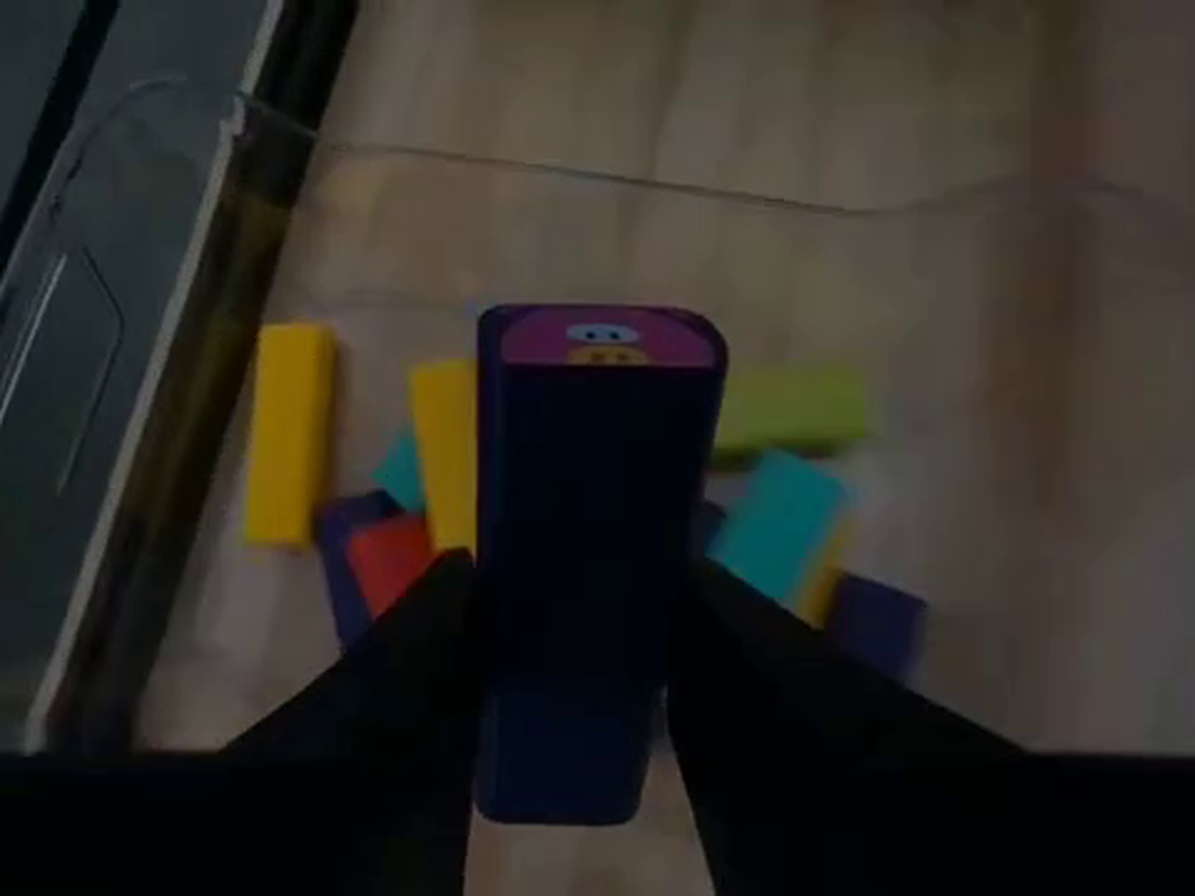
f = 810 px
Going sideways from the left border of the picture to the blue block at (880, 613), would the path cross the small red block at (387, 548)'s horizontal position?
yes

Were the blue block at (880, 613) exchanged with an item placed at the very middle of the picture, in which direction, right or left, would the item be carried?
right

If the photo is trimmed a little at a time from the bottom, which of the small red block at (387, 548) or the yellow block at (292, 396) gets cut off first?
the small red block

